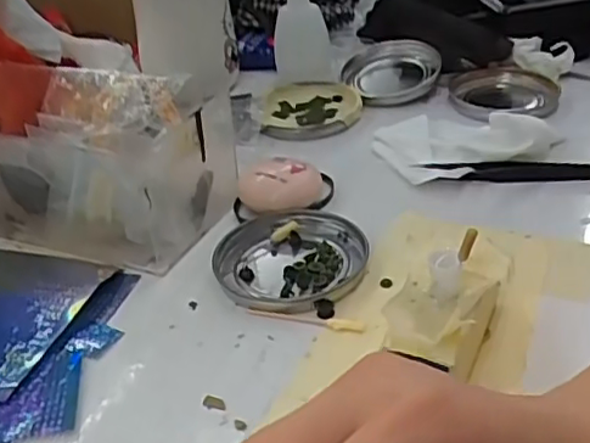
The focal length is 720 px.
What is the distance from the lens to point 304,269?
0.370 meters

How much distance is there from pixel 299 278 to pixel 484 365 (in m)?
0.104

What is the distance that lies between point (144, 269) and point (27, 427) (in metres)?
0.108

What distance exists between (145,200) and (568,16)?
0.410 meters

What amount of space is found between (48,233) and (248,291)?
0.429ft

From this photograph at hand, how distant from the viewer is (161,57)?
553mm

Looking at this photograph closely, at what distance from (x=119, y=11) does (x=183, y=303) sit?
350 millimetres

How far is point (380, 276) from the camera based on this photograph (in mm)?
364

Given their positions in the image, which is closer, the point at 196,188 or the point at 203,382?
the point at 203,382

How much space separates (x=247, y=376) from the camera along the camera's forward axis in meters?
0.316

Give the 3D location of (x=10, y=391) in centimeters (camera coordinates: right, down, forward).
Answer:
(-12.3, 7.3, 31.6)

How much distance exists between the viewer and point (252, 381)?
0.312 metres

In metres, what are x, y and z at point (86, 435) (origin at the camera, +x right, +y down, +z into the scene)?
(-0.084, 0.086, 0.294)

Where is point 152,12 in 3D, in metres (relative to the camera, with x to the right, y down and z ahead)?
(-0.104, -0.152, 0.528)

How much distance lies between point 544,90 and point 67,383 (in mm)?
386

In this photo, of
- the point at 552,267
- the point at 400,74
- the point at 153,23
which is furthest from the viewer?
the point at 400,74

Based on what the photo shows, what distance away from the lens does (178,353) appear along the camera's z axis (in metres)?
0.330

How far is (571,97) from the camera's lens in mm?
517

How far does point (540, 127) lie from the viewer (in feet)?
1.444

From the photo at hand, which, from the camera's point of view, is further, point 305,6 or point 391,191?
point 305,6

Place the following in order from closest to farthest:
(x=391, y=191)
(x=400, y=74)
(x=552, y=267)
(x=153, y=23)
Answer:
(x=552, y=267) < (x=391, y=191) < (x=153, y=23) < (x=400, y=74)

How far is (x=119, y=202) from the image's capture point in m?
0.365

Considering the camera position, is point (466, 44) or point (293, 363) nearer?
point (293, 363)
